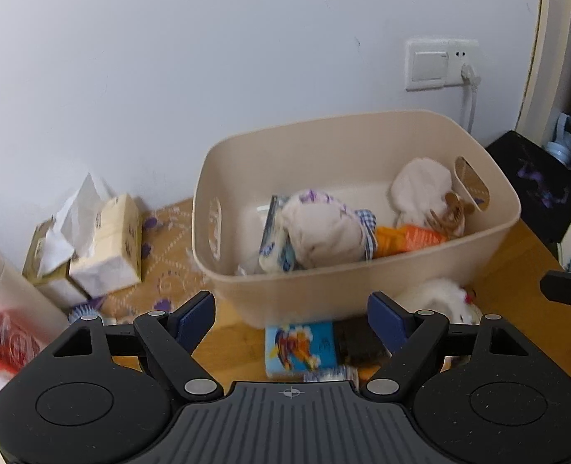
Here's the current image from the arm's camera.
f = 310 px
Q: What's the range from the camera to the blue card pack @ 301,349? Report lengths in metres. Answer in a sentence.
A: From the viewpoint of this photo, the blue card pack @ 301,349 is 0.269m away.
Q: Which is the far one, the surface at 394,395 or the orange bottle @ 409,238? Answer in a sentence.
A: Between the surface at 394,395 and the orange bottle @ 409,238, the object deeper in the scene is the orange bottle @ 409,238.
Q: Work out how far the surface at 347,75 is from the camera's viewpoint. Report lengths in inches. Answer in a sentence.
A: The depth of the surface at 347,75 is 15.8in.
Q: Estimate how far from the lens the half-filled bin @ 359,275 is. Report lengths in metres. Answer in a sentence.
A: The camera is separated from the half-filled bin @ 359,275 by 0.216m.
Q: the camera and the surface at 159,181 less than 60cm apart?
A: Yep
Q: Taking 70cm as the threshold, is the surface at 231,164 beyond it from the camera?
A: Nope
